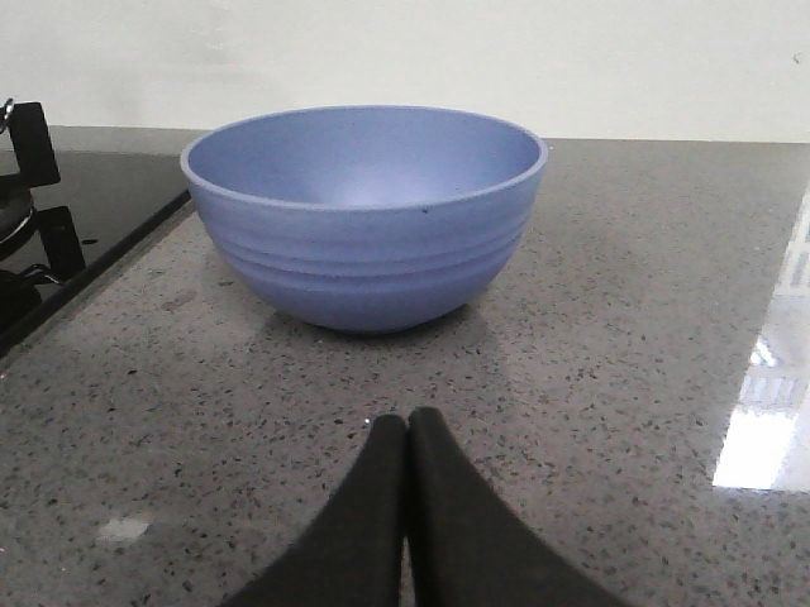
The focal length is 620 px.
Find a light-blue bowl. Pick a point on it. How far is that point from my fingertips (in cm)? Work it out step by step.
Where the fingertips would meet: pixel (413, 458), depth ≈ 11.7 cm
Light-blue bowl: pixel (363, 218), depth ≈ 19.7 cm
Ahead = object depth - fingertip depth = 19.7 - 11.7 = 8.0 cm
Right of the fingertips ≈ -1.5 cm
Down from the fingertips ≈ -5.5 cm
Straight-line distance = sqrt(ahead^2 + right^2 + down^2) = sqrt(8.0^2 + (-1.5)^2 + (-5.5)^2) = 9.8 cm
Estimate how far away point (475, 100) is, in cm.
55.2
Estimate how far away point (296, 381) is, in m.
0.238
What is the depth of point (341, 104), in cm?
55.8
